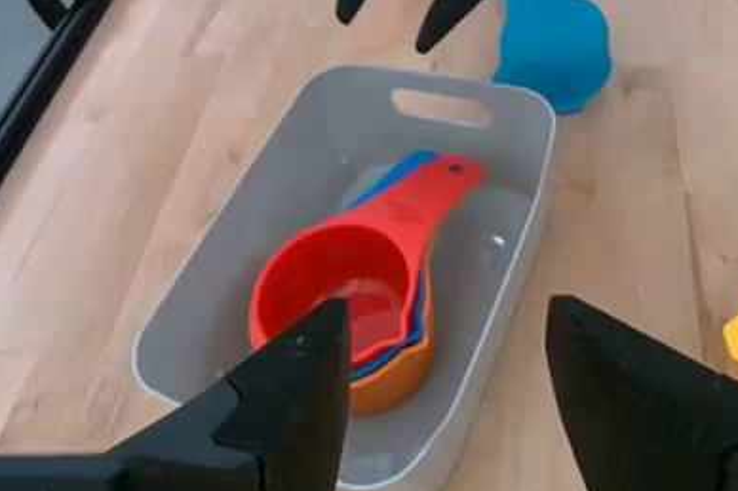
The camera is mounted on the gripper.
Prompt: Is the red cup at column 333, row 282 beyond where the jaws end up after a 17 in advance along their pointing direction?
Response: no

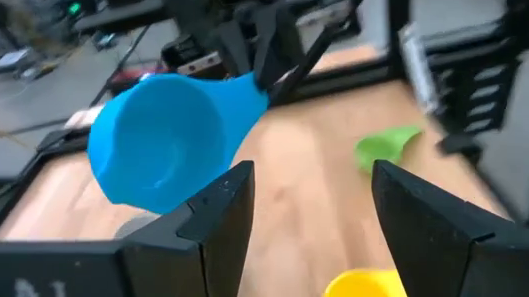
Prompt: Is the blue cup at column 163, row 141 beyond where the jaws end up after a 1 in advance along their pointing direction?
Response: yes

